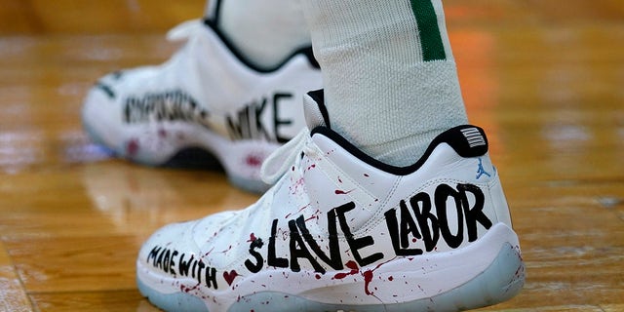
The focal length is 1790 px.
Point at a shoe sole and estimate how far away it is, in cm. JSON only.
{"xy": [210, 157], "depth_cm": 203.7}
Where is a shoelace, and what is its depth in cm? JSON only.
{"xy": [286, 157], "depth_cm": 151.3}
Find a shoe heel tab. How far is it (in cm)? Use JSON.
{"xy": [464, 140], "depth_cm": 135.5}
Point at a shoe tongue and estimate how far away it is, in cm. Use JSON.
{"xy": [315, 109], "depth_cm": 141.9}
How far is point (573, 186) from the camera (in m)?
1.870
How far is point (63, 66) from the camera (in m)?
2.485
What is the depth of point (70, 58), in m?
2.558
